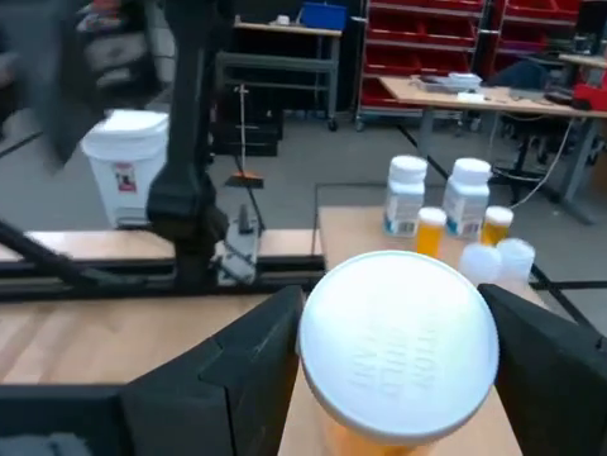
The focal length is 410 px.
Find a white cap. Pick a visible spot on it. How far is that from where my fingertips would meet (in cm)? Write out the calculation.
Where the fingertips would meet: at (387, 300), depth ≈ 10.9 cm
White cap: at (400, 332), depth ≈ 9.2 cm
Forward = object depth - fingertip depth = 9.2 - 10.9 = -1.7 cm
Right of the fingertips ≈ 0.1 cm
Down from the fingertips ≈ 0.4 cm
Total distance = √(forward² + right² + down²) = √((-1.7)² + 0.1² + 0.4²) = 1.7 cm
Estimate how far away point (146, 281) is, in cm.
56.0
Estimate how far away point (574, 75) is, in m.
3.403
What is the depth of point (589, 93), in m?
2.478
